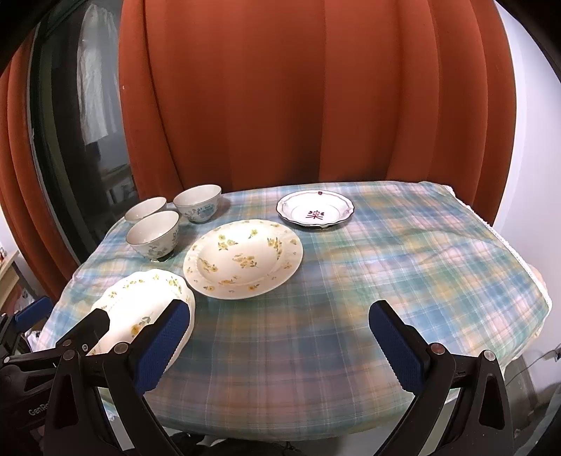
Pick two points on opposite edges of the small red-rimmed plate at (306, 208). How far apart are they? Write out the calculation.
Real size ≈ 17.2 cm
Opposite edges: (277, 205), (353, 211)
Size in the image = √((353 − 277)² + (211 − 205)²) = 76 px
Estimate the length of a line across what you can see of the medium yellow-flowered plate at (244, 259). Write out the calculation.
Real size ≈ 20.0 cm
Opposite edges: (183, 272), (302, 246)
Size in the image = √((302 − 183)² + (272 − 246)²) = 122 px
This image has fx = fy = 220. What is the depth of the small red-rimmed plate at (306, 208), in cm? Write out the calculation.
Depth = focal length × real size / size in the image = 220 × 17.2 / 76 = 49.8 cm
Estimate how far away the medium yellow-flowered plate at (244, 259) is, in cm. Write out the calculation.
Depth = focal length × real size / size in the image = 220 × 20.0 / 122 = 36.1 cm
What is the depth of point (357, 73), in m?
0.415
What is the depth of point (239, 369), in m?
0.224
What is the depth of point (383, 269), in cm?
34.2
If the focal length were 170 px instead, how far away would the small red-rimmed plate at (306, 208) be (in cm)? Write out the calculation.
Depth = focal length × real size / size in the image = 170 × 17.2 / 76 = 38.5 cm
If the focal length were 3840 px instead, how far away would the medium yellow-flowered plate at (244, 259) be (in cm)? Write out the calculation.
Depth = focal length × real size / size in the image = 3840 × 20.0 / 122 = 629.5 cm
